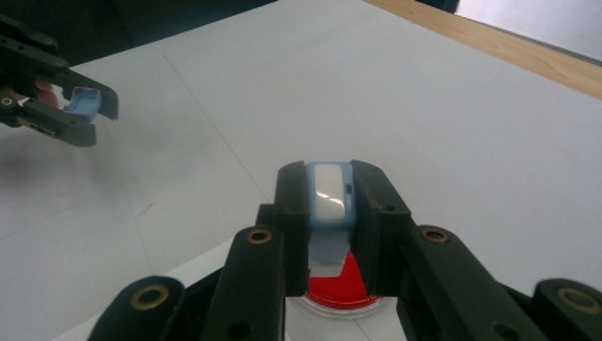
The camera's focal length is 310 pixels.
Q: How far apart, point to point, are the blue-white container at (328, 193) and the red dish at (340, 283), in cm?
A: Best guess: 10.4 centimetres.
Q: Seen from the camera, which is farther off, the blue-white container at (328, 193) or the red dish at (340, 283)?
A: The red dish, I'd say.
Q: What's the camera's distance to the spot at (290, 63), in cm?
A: 36.1 centimetres or so.
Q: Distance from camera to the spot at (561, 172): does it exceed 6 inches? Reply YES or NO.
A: YES
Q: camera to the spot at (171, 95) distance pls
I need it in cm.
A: 33.7 centimetres from the camera.
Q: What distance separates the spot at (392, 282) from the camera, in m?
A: Its depth is about 0.078 metres.
